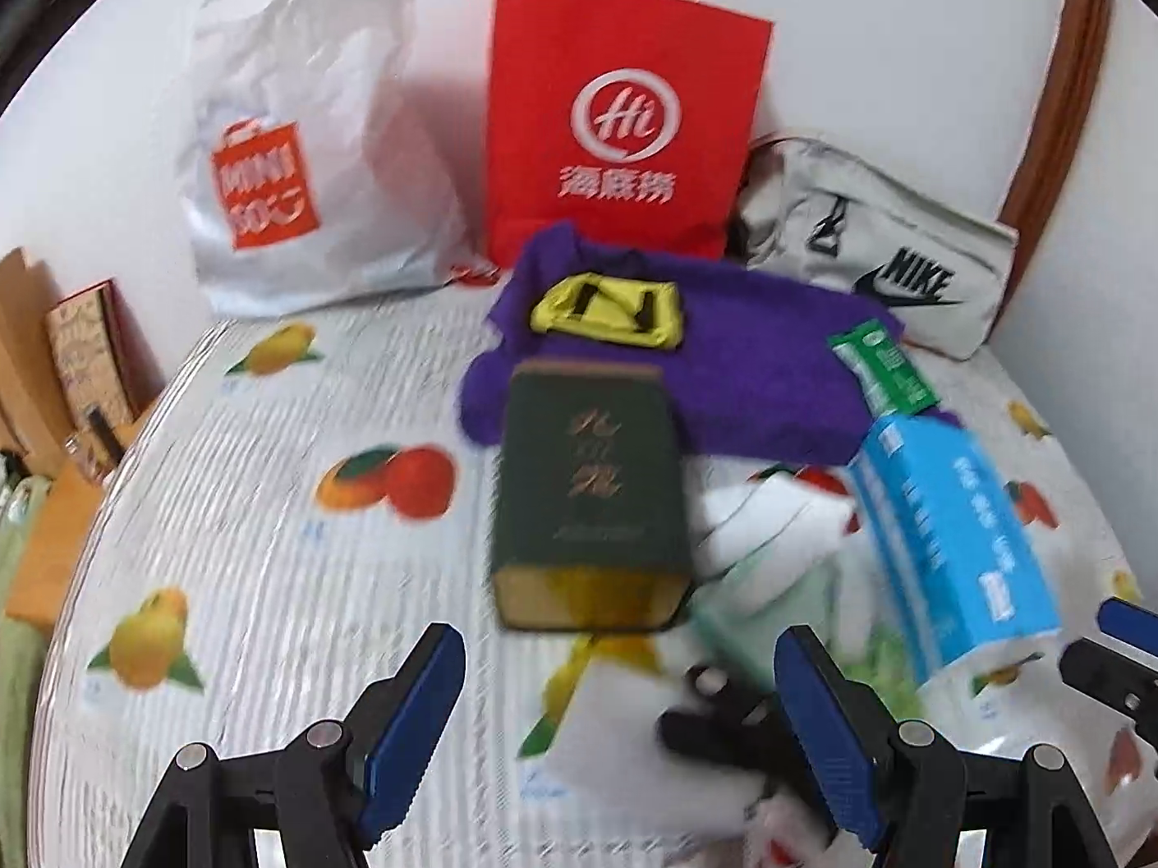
- point-to-point distance the green packet located at [884, 369]–the black clip located at [711, 727]: 348 mm
- proximity winner the yellow pouch vs the blue tissue pack: The blue tissue pack
- the fruit-print bedcover camera depth: 236 mm
- distance the yellow pouch located at [604, 312] to the purple fuzzy cloth located at [736, 357]: 108 mm
- the purple fuzzy cloth-the dark green box closer to camera: The dark green box
- the dark green box major axis length: 130 mm
